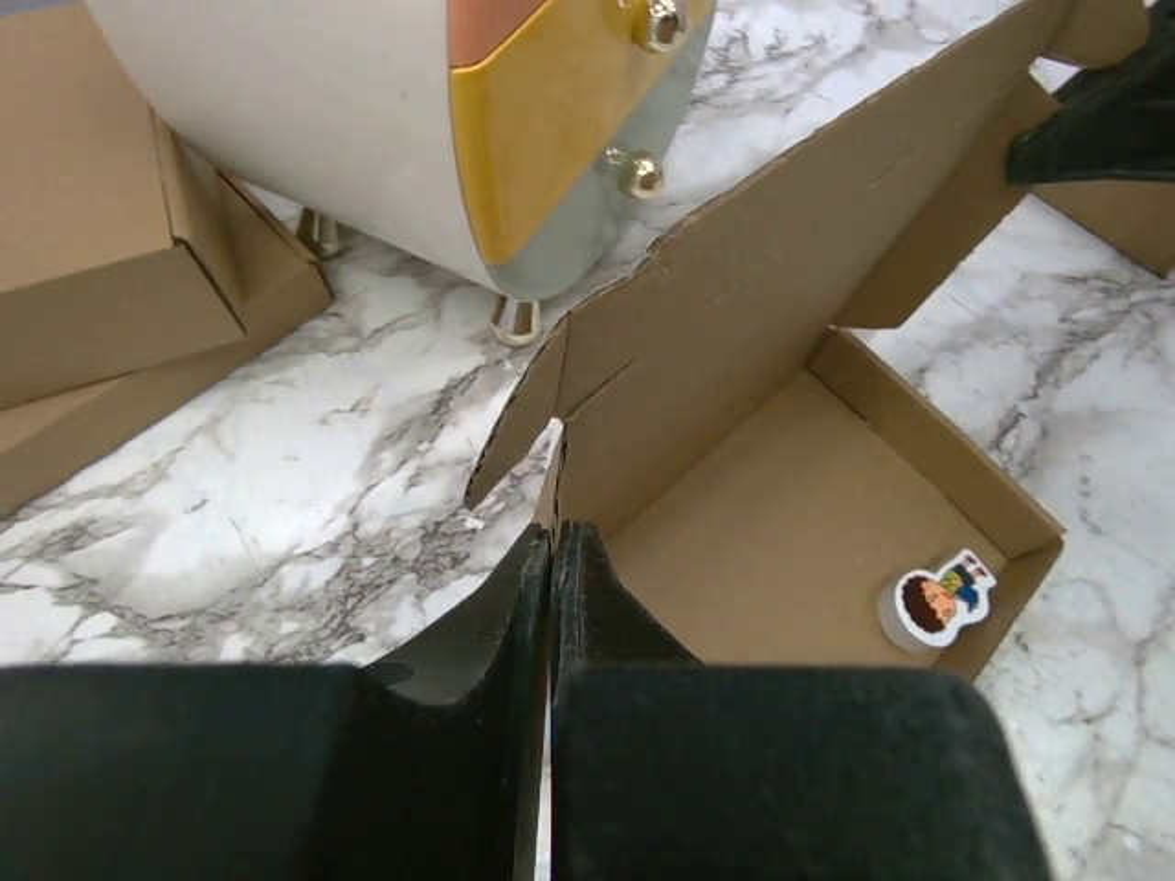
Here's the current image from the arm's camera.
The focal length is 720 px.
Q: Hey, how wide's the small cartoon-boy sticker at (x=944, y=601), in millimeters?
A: Roughly 25 millimeters.
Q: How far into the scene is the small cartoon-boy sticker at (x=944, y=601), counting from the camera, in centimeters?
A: It's about 28.6 centimeters away.
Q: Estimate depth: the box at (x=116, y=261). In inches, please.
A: I'd say 10.7 inches.
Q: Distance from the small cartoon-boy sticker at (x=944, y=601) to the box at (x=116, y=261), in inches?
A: Approximately 13.7 inches.
